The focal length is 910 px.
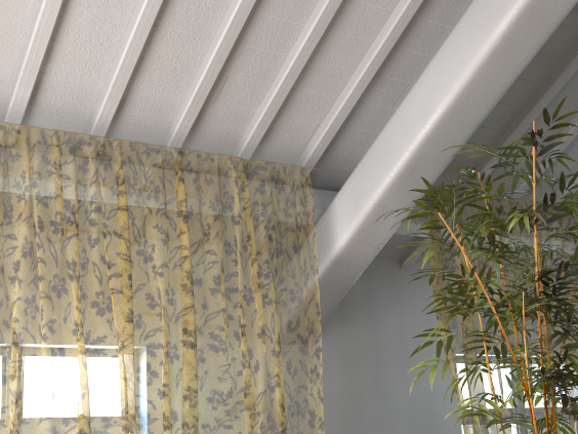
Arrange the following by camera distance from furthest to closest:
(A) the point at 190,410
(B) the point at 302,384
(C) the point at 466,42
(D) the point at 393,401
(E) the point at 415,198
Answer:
(A) the point at 190,410, (B) the point at 302,384, (D) the point at 393,401, (E) the point at 415,198, (C) the point at 466,42

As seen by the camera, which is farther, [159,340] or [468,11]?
[159,340]

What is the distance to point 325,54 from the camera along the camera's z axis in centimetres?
489

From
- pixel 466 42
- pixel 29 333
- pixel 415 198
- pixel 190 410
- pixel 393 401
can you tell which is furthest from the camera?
pixel 190 410

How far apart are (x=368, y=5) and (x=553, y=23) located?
952 millimetres

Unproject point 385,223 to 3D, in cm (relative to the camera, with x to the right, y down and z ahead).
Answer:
(56, 4, 522)

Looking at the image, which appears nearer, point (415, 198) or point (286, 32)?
point (286, 32)

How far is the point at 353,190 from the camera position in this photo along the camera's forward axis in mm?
5223

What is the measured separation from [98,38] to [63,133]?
24.6 feet

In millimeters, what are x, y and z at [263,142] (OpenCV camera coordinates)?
(-142, -429, 5293)

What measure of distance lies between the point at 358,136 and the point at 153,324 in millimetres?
6157

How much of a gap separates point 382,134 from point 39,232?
297 inches

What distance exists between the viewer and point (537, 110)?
5616mm

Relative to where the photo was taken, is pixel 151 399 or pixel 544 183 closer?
pixel 544 183

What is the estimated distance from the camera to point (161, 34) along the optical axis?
4518mm

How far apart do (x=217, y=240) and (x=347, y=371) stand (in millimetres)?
5084

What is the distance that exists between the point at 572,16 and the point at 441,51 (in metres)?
1.03

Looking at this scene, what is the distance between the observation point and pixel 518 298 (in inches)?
169

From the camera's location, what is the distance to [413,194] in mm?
5076

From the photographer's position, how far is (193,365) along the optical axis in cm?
1693

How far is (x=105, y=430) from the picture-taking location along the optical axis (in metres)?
10.8

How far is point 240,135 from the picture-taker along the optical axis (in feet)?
17.1

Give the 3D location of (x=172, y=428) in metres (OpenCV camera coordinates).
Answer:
(-1.32, 2.40, 10.31)
